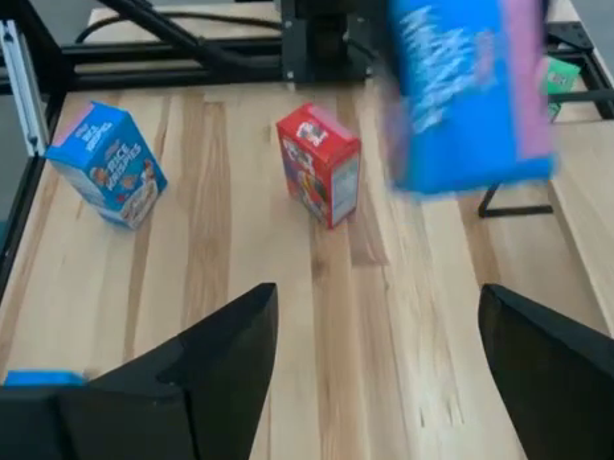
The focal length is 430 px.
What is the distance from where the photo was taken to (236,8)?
2.263ft

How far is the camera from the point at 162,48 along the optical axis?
0.628 m

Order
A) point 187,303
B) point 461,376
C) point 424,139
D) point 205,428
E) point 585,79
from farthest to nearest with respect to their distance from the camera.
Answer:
1. point 585,79
2. point 187,303
3. point 461,376
4. point 424,139
5. point 205,428

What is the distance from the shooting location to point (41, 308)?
46.3 centimetres

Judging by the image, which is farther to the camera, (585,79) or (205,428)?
(585,79)

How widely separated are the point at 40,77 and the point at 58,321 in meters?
0.338

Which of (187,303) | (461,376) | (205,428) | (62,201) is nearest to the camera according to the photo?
(205,428)

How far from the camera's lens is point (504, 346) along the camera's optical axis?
0.088m

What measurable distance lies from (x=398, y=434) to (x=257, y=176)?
0.327 meters

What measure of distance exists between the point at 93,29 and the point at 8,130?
1392mm

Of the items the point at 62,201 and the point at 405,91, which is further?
the point at 62,201

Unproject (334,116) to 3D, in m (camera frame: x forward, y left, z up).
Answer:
(0.575, -0.038, 0.152)

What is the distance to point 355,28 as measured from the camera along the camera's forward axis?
1.903ft

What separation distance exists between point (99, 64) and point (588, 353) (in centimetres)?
71.4

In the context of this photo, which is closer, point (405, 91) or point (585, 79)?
point (405, 91)

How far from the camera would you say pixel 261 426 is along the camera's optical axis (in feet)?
1.293

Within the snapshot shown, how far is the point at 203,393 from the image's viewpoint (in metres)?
0.063

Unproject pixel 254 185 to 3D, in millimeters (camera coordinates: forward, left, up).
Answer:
(526, 62, 54)

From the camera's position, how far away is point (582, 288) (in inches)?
11.58

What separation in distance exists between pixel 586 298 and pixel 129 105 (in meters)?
0.585

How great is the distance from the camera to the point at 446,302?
0.440 m

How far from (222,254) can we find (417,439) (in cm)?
27.3

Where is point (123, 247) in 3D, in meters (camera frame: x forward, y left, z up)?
(0.494, 0.203, -0.020)
